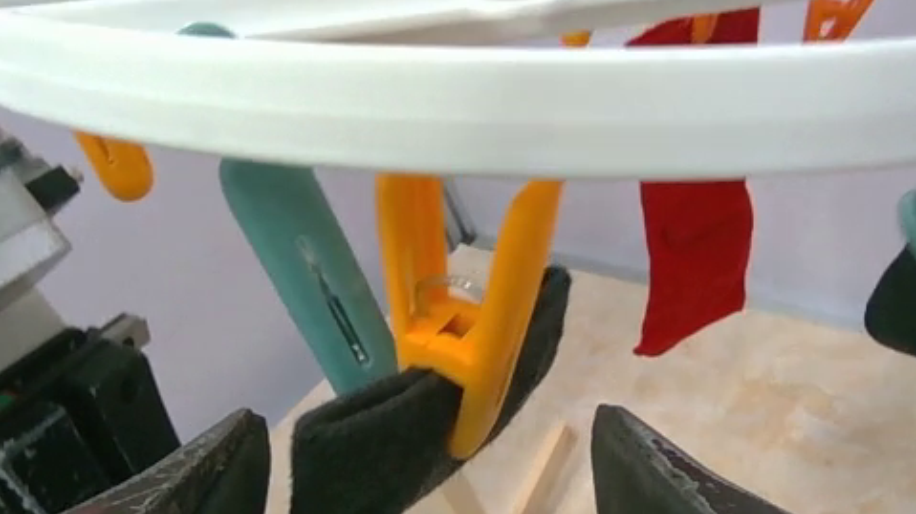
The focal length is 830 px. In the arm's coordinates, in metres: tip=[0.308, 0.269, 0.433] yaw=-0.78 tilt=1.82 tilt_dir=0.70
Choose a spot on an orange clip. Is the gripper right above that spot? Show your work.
Orange clip: at (463, 314)
Spot straight below the gripper: (429, 423)
Gap right in the image ≈ 0.012 m
Gap up in the image ≈ 0.006 m
Image right, in the arm's axes = (cos(yaw), sin(yaw)) = (cos(-0.78), sin(-0.78)) = (0.711, -0.703)
Image up, in the arm's axes = (-sin(yaw), cos(yaw)) = (0.703, 0.711)
Move = gap right × image right + gap up × image up = 0.012 × (0.711, -0.703) + 0.006 × (0.703, 0.711) = (0.013, -0.004) m
Goal = tip + move = (0.308, 0.269) + (0.013, -0.004) = (0.321, 0.265) m
Length of the move = √(0.013² + (-0.004)²) = 0.014 m
Lined up (within 0.02 m)? 0.014 < 0.02, so yes
